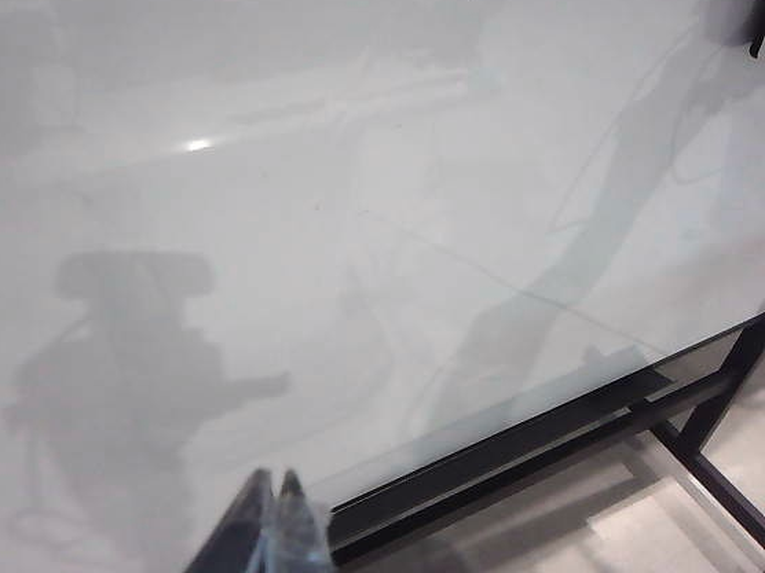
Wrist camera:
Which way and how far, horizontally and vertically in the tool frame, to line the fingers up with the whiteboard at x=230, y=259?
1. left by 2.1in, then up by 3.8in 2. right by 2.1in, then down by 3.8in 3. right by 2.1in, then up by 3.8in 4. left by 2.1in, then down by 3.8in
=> 4.
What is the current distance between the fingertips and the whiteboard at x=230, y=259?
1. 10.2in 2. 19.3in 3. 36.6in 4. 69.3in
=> 1.
